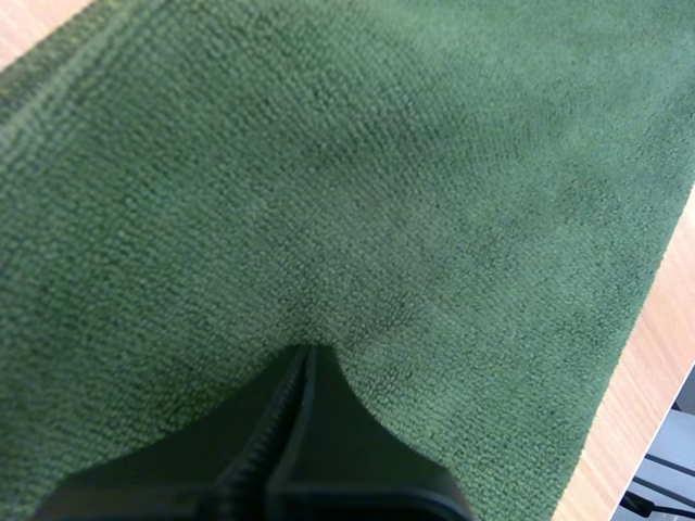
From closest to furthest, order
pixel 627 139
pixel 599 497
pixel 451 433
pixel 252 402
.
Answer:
pixel 252 402, pixel 451 433, pixel 627 139, pixel 599 497

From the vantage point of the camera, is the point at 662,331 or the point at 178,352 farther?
the point at 662,331

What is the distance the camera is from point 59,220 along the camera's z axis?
88mm

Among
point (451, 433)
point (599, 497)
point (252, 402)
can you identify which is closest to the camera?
point (252, 402)

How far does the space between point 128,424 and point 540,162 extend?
0.467 feet

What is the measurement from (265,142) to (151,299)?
0.150 ft

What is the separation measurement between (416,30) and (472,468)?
13.4cm

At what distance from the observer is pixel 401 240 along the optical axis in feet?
0.405

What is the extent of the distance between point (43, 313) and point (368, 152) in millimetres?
85

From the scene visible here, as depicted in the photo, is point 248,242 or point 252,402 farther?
point 248,242

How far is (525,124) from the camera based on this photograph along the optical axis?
0.138 meters

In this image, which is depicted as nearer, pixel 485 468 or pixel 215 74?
pixel 215 74

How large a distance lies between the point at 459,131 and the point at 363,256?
4.9cm

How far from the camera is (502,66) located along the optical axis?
13.3 cm

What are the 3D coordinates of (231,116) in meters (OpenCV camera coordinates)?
(-0.029, -0.034, 0.101)

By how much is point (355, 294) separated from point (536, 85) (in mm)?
93

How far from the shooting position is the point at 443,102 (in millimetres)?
124

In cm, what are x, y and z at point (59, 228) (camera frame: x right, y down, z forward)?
(-6.2, -0.6, 8.8)

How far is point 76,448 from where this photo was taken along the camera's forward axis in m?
0.091

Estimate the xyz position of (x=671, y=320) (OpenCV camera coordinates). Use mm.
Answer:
(154, 31, 202)

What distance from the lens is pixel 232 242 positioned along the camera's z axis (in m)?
0.103

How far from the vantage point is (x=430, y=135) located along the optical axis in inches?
4.87

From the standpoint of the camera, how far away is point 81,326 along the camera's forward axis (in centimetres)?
9.0
